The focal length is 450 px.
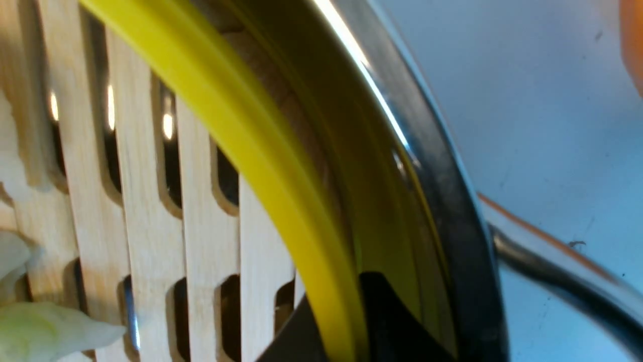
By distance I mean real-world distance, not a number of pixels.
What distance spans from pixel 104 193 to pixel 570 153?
0.132m

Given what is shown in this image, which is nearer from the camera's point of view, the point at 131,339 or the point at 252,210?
the point at 252,210

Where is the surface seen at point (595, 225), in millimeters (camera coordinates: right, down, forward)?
(82, 12, 137)

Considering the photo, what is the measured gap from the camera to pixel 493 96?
0.126m

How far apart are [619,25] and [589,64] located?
0.012 meters

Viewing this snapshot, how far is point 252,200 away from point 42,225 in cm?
6.4

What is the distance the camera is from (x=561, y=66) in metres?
0.123

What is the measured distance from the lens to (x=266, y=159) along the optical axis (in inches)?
2.94

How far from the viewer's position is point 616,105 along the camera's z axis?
12.6cm

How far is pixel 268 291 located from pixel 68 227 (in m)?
0.061

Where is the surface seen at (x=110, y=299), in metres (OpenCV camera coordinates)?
(-0.064, 0.034, 0.139)

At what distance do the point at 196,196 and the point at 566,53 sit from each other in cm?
10.6

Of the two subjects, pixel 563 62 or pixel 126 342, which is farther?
pixel 126 342

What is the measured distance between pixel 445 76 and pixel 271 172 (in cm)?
7.1

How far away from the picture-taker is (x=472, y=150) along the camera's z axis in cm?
13.1

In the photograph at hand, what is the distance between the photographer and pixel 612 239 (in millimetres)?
138

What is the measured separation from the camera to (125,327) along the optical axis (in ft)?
0.468

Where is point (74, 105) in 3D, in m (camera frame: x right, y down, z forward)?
(-0.064, -0.021, 0.119)

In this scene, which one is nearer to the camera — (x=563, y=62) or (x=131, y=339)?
(x=563, y=62)

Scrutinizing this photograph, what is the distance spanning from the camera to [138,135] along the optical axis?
11.9cm

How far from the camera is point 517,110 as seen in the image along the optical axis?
5.01 inches
